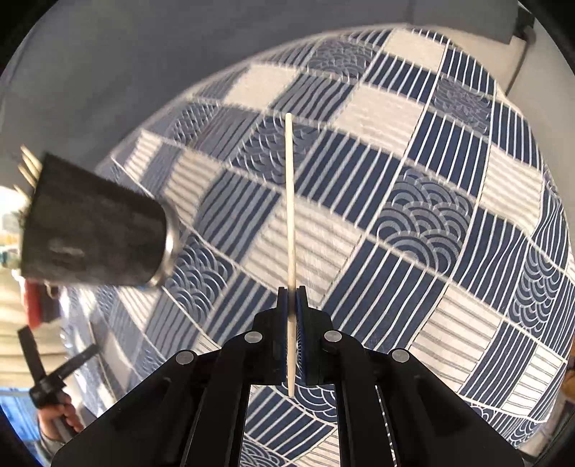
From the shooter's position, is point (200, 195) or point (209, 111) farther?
point (209, 111)

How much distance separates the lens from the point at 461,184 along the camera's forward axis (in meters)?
0.145

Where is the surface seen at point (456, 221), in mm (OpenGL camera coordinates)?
(141, 15, -143)

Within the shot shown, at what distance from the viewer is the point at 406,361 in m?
0.062

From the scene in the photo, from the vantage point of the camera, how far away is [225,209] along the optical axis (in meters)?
0.208

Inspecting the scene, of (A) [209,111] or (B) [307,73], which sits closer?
(B) [307,73]

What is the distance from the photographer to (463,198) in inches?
5.64

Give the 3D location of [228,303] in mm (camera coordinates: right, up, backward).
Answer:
(-54, -59, -191)

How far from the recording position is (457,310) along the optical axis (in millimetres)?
131

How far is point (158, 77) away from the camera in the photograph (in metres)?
0.217

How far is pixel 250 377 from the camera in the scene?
66 millimetres

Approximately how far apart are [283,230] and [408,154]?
13.3cm

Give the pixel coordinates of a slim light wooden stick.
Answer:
[289, 201]

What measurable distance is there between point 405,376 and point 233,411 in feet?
0.178

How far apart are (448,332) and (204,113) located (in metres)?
0.363

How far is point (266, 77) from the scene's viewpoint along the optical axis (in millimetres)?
227

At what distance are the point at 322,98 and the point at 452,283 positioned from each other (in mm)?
218

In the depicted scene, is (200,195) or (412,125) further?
(200,195)
